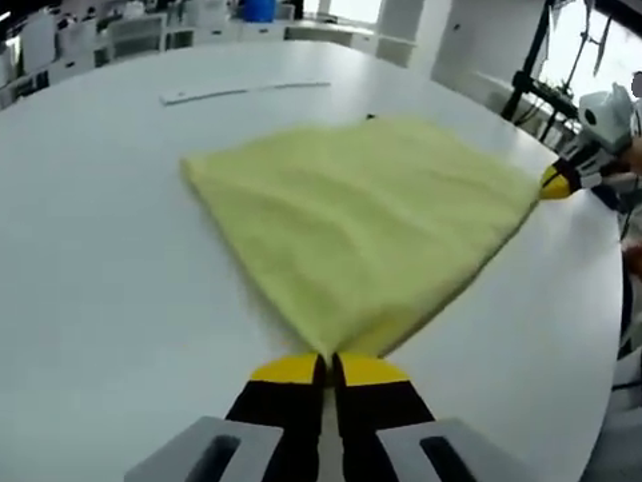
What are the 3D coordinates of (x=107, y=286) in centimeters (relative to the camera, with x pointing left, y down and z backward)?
(12.6, 2.8, -13.1)

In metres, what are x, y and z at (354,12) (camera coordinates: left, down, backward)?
(-0.626, -4.452, -4.189)

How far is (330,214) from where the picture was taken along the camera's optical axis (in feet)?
0.606

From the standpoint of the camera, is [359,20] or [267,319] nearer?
[267,319]

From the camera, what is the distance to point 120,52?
1.266 metres

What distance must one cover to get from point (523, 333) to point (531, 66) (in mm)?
913

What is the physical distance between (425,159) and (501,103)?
2000 millimetres

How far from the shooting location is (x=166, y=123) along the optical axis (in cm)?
27.8

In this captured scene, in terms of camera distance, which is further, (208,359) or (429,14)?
(429,14)

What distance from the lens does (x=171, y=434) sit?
8.9 cm

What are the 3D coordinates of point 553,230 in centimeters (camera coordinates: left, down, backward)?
(-26.4, -1.0, -24.2)

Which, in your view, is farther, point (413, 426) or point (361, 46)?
point (361, 46)

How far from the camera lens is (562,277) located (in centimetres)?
19.0

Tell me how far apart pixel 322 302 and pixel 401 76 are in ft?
2.346

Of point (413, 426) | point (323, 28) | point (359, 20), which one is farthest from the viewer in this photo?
point (359, 20)

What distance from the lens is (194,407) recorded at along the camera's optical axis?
0.100 meters

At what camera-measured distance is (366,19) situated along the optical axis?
13.483ft

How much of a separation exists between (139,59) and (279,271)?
0.863 meters

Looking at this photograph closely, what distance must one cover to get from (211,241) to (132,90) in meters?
0.433

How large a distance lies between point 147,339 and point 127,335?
0.013 metres

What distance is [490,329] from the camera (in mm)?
148

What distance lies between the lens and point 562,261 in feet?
0.675

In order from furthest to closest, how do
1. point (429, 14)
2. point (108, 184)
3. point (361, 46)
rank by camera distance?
point (429, 14), point (361, 46), point (108, 184)
